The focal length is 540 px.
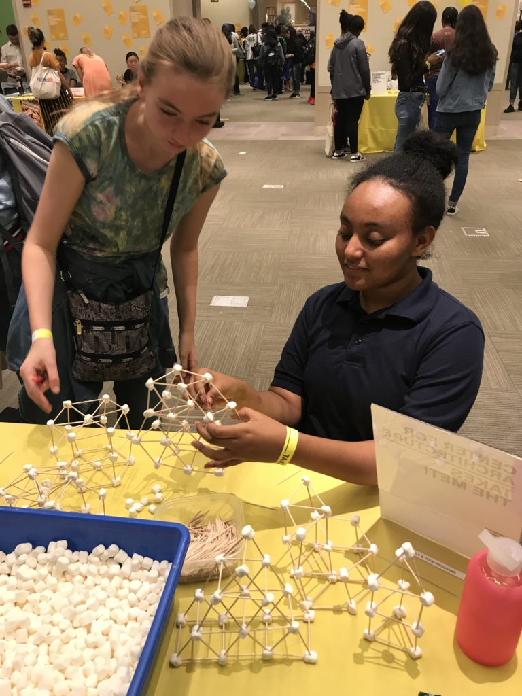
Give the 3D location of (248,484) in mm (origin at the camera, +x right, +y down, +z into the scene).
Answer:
(-24, 263, 1047)

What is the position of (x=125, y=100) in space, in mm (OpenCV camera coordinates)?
(-301, -549, 1203)

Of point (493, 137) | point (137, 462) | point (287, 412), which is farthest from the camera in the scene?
point (493, 137)

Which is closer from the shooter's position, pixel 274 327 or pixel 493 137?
pixel 274 327

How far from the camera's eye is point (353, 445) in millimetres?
1029

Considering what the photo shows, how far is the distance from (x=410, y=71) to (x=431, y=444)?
16.9ft

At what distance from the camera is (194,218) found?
4.75 ft

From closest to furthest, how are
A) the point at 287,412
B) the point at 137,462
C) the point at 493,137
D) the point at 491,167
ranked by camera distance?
1. the point at 137,462
2. the point at 287,412
3. the point at 491,167
4. the point at 493,137

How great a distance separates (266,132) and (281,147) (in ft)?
4.10

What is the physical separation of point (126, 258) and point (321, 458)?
0.73 meters

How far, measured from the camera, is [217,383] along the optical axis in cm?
115

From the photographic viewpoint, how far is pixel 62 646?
0.69m

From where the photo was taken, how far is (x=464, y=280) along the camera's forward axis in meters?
3.61

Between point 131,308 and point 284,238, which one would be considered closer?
point 131,308

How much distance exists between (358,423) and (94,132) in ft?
2.82

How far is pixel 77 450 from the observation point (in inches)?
44.7

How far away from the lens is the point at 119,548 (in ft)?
2.61

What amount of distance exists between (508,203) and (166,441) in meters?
4.93

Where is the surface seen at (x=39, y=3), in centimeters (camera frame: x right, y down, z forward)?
(-352, -546, 860)

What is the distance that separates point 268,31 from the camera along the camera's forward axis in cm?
1106

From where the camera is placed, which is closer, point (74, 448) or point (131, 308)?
point (74, 448)

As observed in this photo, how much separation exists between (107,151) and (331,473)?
833 mm

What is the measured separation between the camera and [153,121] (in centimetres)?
111
